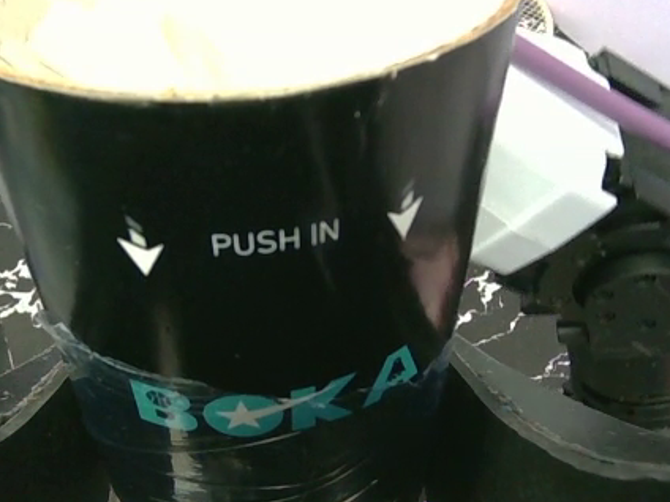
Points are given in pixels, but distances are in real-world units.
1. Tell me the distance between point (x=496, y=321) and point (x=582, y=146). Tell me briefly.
As the crow flies, point (x=496, y=321) to point (x=582, y=146) is 0.366 m.
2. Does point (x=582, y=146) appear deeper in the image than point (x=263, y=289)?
yes
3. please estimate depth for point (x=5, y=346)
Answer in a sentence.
Seen from the camera, point (x=5, y=346) lies at a depth of 0.472 m.
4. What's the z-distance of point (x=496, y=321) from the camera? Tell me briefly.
The camera is separated from point (x=496, y=321) by 0.532 m.
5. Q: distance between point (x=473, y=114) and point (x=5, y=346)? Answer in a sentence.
The actual distance between point (x=473, y=114) and point (x=5, y=346) is close to 0.500 m.
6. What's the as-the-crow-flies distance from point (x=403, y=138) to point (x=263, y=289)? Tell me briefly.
The 3D distance between point (x=403, y=138) and point (x=263, y=289) comes to 0.021 m.
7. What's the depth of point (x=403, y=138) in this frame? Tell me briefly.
Point (x=403, y=138) appears at a camera distance of 0.060 m.
